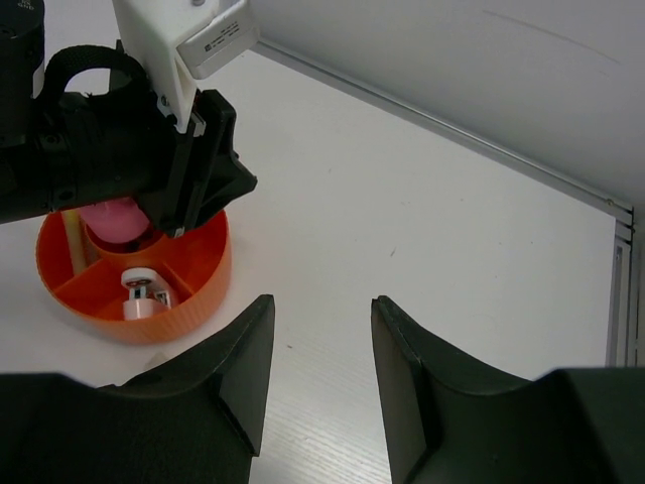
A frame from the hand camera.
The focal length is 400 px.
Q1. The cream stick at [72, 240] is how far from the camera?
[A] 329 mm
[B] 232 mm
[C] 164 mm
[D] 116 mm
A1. [A]

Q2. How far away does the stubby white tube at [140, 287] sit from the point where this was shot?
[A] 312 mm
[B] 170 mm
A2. [A]

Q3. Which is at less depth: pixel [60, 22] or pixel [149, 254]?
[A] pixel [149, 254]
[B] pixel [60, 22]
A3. [A]

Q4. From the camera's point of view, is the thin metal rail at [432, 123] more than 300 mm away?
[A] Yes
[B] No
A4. [A]

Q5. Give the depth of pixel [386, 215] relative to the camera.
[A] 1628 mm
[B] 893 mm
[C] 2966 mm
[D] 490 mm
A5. [D]

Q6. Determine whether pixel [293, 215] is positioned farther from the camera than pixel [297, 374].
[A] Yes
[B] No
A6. [A]

